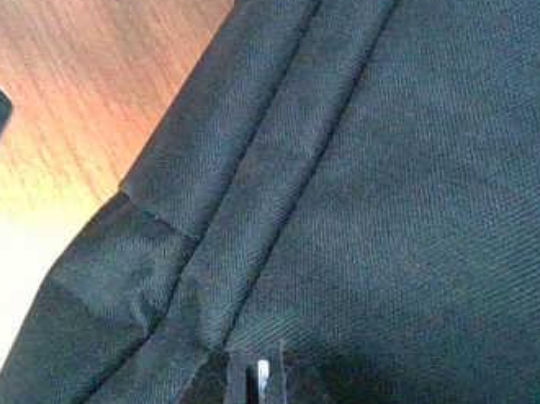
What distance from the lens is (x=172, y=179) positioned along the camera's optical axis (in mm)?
141

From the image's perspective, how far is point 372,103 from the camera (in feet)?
0.43

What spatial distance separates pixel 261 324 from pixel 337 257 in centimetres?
1.9

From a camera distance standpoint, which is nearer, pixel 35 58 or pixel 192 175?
pixel 192 175

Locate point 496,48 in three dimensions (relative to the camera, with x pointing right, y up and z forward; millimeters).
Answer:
(44, 30, 123)

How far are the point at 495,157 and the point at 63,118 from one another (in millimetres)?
156

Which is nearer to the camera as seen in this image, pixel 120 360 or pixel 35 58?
pixel 120 360

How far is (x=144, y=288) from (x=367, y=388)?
0.162 ft

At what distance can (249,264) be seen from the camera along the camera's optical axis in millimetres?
127

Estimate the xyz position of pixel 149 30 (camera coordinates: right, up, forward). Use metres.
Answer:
(-0.043, 0.062, 0.225)

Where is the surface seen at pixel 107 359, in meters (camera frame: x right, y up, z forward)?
(-0.033, -0.031, 0.130)

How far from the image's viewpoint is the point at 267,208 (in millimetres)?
130

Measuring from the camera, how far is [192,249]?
0.14m

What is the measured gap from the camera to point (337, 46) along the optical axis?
0.14m

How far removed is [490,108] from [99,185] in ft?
0.45

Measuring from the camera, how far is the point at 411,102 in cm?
12.8

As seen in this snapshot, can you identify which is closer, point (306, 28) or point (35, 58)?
point (306, 28)

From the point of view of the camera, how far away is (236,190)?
134 mm

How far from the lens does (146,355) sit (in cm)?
12.7

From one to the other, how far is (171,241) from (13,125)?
11.7 centimetres

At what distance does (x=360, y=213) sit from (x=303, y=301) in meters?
0.02
